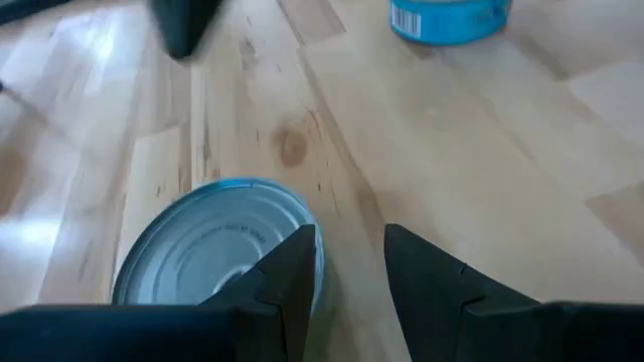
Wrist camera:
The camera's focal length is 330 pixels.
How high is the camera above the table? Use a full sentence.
The lens's height over the table is 0.140 m.
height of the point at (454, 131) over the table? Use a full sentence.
Relative to the table, the height of the point at (454, 131) is 0.000 m.
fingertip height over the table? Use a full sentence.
To bring its tips level with the table, the hand must descend 0.040 m.
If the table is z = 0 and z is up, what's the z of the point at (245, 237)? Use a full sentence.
The point at (245, 237) is 0.019 m above the table.
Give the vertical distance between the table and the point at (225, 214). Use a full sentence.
Measured up from the table, the point at (225, 214) is at 0.022 m.
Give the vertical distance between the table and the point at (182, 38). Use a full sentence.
The point at (182, 38) is 0.074 m above the table.
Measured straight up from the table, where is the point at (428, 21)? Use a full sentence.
Measured up from the table, the point at (428, 21) is at 0.019 m.
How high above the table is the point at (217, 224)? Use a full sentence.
Measured up from the table, the point at (217, 224) is at 0.022 m.
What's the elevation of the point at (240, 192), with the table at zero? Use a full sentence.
Measured up from the table, the point at (240, 192) is at 0.024 m.
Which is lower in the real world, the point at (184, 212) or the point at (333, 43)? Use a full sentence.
Of the point at (184, 212) and the point at (333, 43), the point at (333, 43) is lower.
